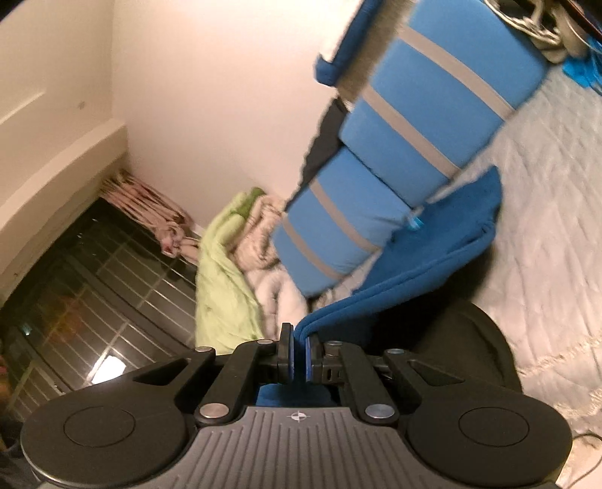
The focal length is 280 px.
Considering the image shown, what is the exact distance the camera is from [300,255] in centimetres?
109.9

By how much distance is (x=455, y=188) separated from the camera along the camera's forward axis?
60.7cm

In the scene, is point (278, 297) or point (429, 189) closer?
point (429, 189)

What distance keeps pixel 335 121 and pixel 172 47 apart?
98.3 centimetres

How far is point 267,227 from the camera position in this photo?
130.0cm

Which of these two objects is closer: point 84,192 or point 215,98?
point 215,98

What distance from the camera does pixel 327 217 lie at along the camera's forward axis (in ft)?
3.098

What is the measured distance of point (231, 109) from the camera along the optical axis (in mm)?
1184

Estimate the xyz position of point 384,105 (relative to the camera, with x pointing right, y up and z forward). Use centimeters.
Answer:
(22.5, 40.9, 62.3)

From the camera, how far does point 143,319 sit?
6.079 ft

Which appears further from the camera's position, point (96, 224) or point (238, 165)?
point (96, 224)

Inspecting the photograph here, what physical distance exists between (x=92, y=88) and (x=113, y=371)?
1940mm

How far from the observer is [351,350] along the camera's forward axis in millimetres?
89

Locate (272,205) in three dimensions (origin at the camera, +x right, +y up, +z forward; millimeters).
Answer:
(-135, 298, 1436)

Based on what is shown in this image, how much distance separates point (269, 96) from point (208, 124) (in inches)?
16.56

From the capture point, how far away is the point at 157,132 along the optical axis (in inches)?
57.93

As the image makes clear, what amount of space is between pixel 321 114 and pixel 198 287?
924mm
